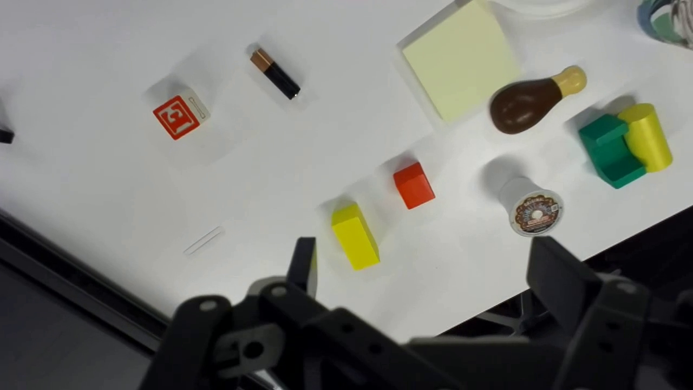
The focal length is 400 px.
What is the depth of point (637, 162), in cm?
36.3
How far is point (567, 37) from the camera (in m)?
0.34
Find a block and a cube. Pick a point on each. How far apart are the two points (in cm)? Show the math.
Block: at (357, 239), depth ≈ 39.8 cm
Cube: at (414, 186), depth ≈ 36.9 cm
Gap in the image plane ≈ 7.4 cm
Depth gap = 39.8 - 36.9 = 2.9 cm
Distance = √(gap in the image plane² + depth gap²) = √(7.4² + 2.9²) = 7.9 cm
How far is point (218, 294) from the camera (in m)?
0.46
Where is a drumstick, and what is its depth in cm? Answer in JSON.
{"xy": [527, 105], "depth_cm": 35.1}
